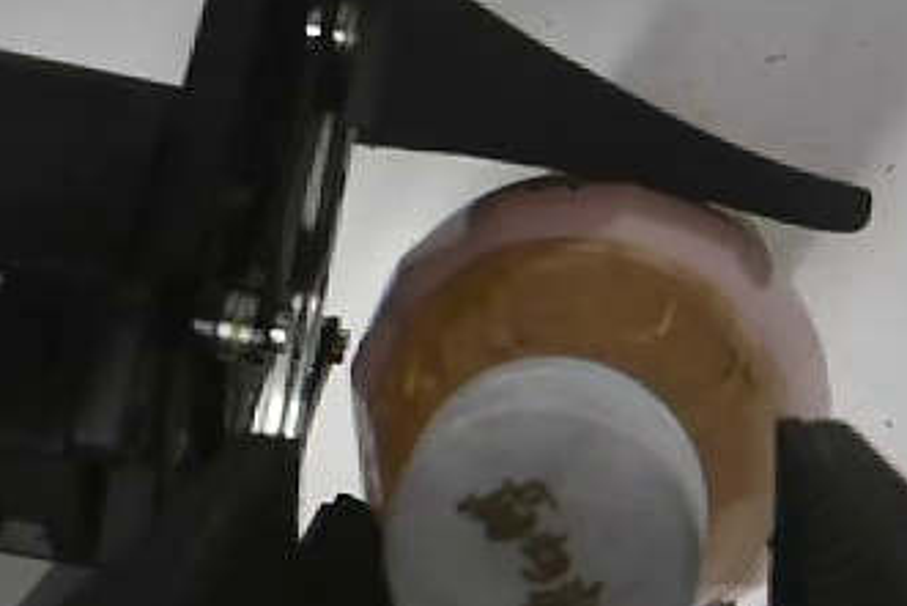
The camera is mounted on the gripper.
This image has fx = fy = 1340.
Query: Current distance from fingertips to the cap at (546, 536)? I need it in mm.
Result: 15 mm
